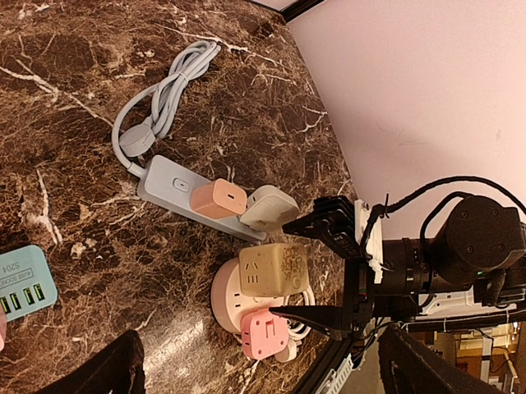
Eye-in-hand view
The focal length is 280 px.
<question>Which way in the image would the pink plug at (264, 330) need to slide to cover the light-blue power strip, right or left?</question>
<answer>left</answer>
<question>Suppose the light-blue power strip moved straight down the image without any sideways drift. Would it end up in the left half of the frame?</question>
<answer>yes</answer>
<question>Does the pink plug fall short of being as far from the camera as the light-blue power strip?</question>
<answer>no</answer>
<question>Pulling a blind down over this picture from the top, which disappears first: the white adapter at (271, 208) or the light-blue power strip?</question>
<answer>the white adapter</answer>
<question>Would `dist(the white adapter) > dist(the light-blue power strip)` evaluate to true, with dist measured from the camera?</question>
<answer>yes</answer>
